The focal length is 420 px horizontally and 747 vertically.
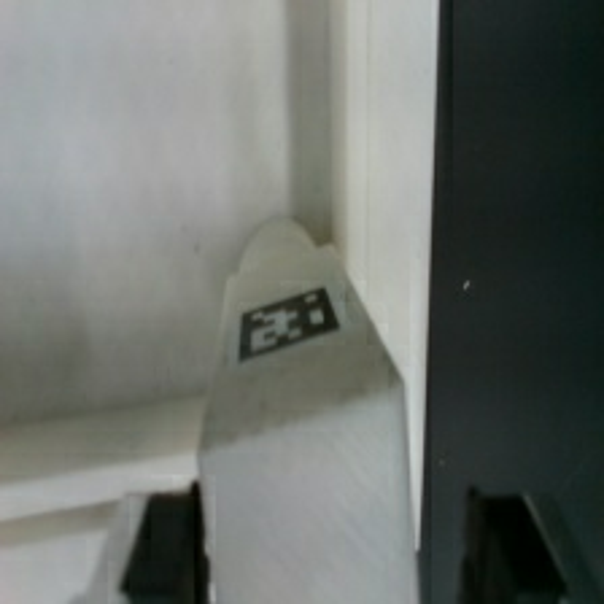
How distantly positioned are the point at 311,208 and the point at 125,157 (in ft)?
0.21

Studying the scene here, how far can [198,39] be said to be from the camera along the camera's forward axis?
13.8 centimetres

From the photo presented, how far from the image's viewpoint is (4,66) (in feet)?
0.43

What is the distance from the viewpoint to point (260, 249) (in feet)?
0.47

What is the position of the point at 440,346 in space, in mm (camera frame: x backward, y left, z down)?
(-173, -54, 11)

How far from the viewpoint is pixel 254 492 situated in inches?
2.65

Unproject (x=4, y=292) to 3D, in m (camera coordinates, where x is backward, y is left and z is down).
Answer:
(-0.142, 0.101, -0.001)

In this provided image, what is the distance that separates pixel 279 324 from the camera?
9.1 centimetres

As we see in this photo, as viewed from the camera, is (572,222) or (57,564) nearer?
(57,564)

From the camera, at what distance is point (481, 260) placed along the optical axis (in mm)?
169

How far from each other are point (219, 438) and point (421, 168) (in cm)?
8.6

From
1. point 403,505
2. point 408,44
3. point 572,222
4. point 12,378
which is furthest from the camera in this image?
point 572,222

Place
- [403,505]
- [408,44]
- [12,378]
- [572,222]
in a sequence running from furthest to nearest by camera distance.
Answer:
[572,222]
[12,378]
[408,44]
[403,505]

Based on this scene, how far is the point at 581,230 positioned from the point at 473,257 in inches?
1.83

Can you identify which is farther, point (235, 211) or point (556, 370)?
point (556, 370)

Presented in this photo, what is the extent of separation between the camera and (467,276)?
16.9 cm

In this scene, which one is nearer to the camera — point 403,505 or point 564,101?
point 403,505

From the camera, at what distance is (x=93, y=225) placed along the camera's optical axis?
14.3cm

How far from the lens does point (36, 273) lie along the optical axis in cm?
14.2

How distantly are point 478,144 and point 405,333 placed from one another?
56mm

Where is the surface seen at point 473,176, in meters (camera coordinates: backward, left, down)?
(-0.163, -0.064, -0.026)

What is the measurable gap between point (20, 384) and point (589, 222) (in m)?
0.22
